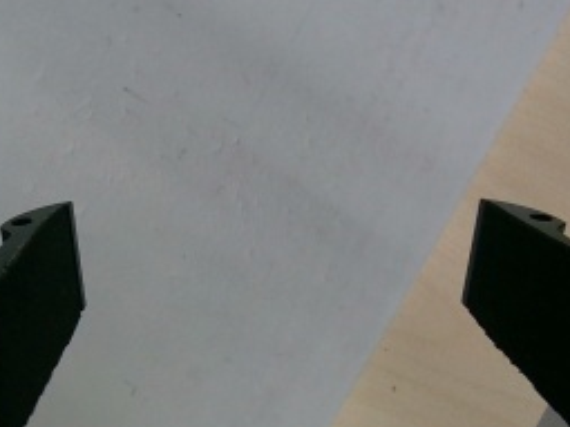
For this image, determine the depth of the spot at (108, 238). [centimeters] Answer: 24.8 cm
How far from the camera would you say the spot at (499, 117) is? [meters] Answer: 0.281 m
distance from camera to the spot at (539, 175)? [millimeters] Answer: 291 mm
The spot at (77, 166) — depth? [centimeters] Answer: 24.6 cm
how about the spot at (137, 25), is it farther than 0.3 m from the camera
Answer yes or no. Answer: no
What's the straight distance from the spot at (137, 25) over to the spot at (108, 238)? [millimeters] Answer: 113 mm
